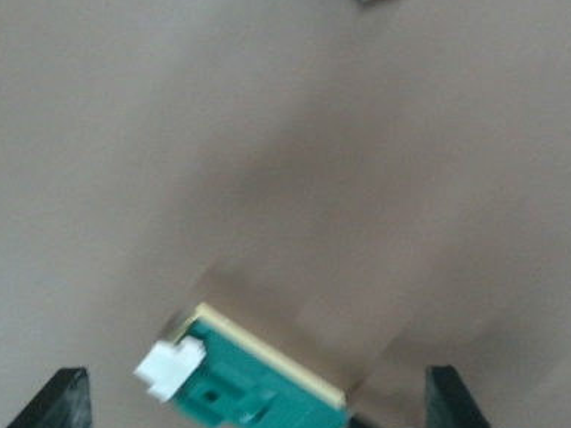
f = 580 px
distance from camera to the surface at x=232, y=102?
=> 32.7 centimetres
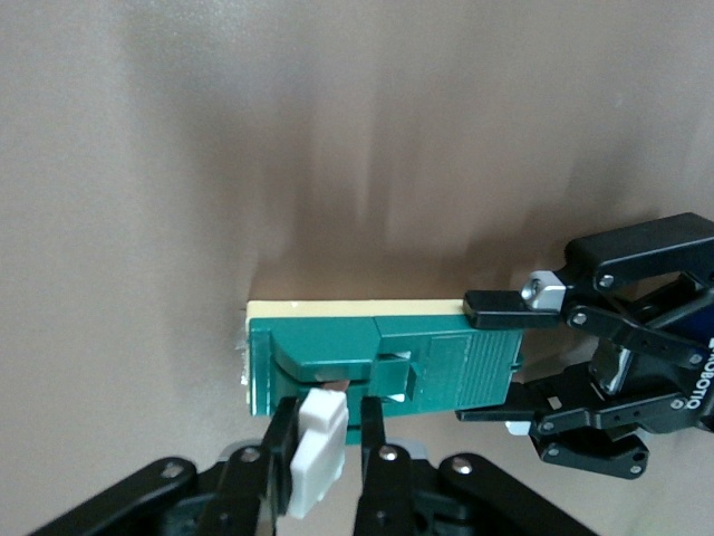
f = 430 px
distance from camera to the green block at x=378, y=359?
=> 17.5 centimetres
